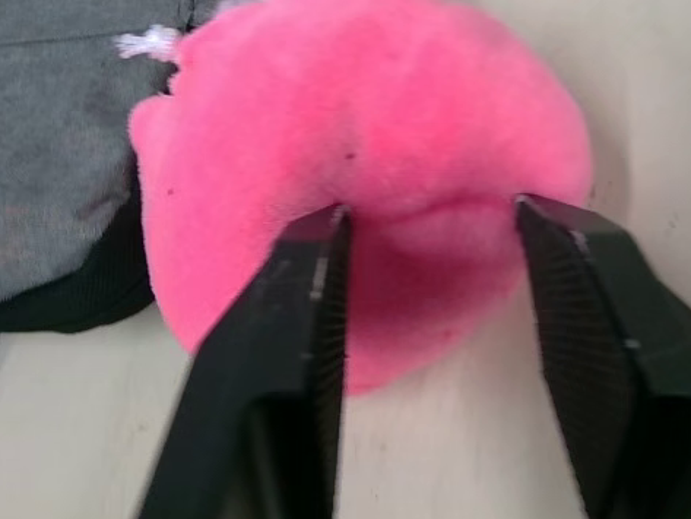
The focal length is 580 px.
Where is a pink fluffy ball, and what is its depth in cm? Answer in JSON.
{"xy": [364, 173], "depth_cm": 9.5}
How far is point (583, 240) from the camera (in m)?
0.075
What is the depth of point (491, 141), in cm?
9.6
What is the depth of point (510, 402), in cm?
10.8
